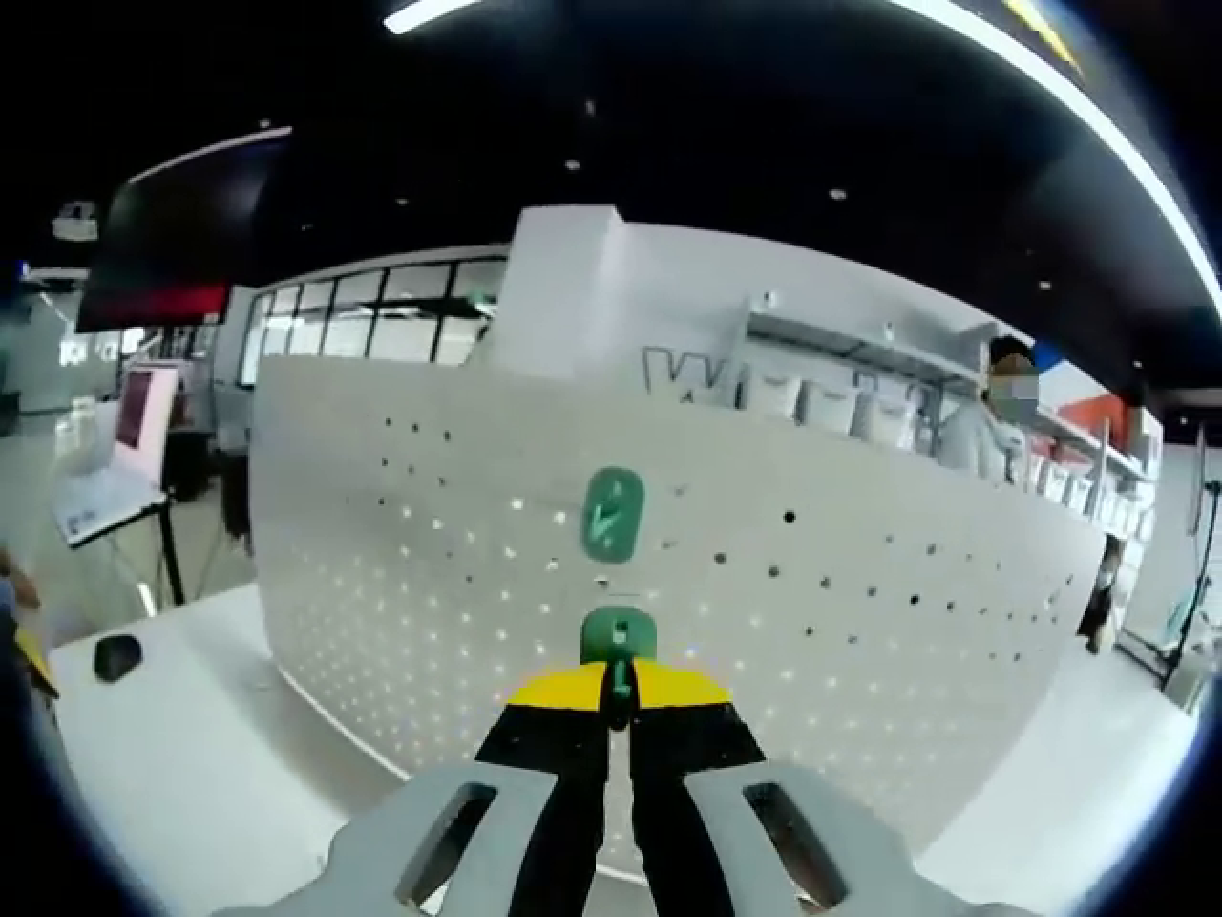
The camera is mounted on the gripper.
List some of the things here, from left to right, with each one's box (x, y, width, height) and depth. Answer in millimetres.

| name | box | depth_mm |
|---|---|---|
| white pegboard | [252, 357, 850, 493] | 156 |
| white storage bin | [741, 371, 61, 51] | 1880 |
| metal wall shelf | [747, 313, 406, 170] | 1881 |
| white storage bin | [800, 380, 57, 56] | 1838 |
| white storage bin | [852, 392, 64, 59] | 1735 |

